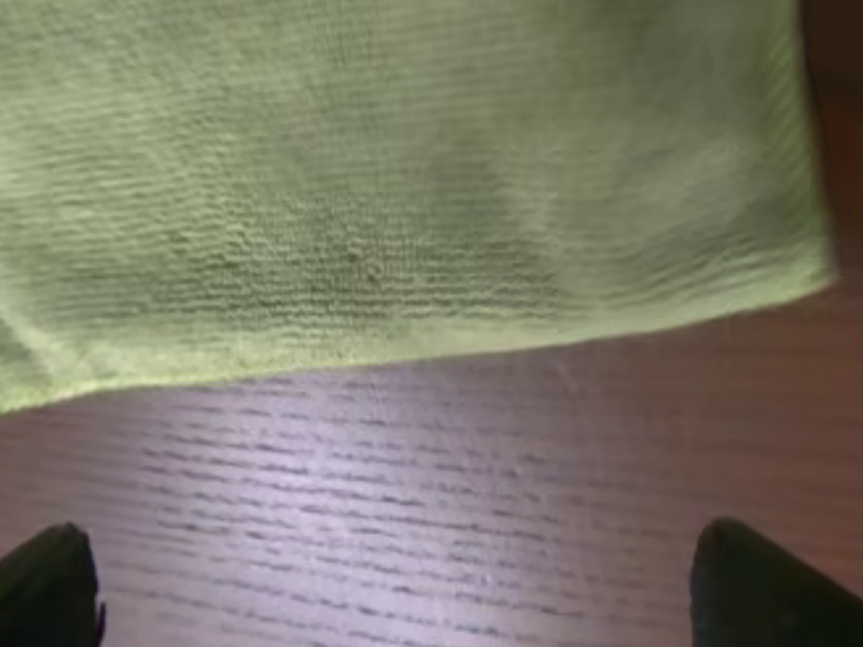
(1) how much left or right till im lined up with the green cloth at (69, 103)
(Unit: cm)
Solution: 5.7 cm left.
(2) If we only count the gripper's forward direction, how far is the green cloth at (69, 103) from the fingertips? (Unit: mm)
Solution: 83 mm.
